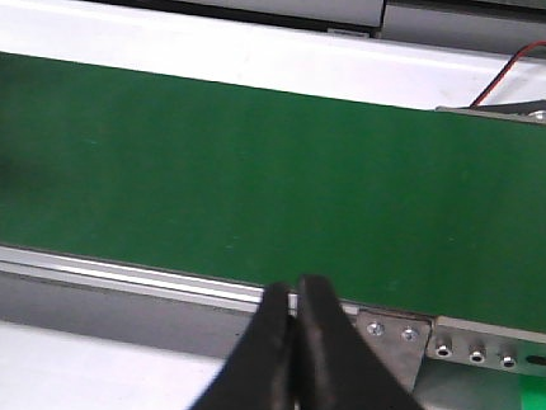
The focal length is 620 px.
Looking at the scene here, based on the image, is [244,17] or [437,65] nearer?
[437,65]

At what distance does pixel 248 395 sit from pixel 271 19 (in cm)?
53.2

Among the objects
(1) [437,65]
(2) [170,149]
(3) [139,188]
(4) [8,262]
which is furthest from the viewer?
(1) [437,65]

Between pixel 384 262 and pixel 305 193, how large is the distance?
2.29 inches

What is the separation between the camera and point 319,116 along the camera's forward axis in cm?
37.7

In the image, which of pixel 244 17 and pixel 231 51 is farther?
pixel 244 17

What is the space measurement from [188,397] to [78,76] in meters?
0.209

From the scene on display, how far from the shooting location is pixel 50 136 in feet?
1.186

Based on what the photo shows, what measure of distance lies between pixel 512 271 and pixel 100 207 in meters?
0.207

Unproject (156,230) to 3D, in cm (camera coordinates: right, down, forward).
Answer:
(-5.8, 1.2, 31.7)

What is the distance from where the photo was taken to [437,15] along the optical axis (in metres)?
0.537

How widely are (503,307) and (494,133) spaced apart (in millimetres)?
123

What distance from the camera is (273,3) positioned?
0.559 metres

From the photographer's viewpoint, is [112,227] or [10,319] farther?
[10,319]

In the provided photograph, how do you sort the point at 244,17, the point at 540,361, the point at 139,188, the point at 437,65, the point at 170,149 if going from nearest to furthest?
the point at 540,361 < the point at 139,188 < the point at 170,149 < the point at 437,65 < the point at 244,17

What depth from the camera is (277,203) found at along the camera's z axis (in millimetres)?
330

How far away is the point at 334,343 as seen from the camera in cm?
8.9

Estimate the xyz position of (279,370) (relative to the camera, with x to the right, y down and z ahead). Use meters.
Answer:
(0.001, 0.022, 0.085)

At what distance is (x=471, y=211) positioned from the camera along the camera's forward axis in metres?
0.328

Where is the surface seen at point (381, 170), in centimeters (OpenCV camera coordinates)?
(6.1, -1.9, 34.8)

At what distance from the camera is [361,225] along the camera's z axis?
0.321m

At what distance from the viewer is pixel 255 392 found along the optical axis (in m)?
0.078

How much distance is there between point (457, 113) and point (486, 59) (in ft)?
0.607
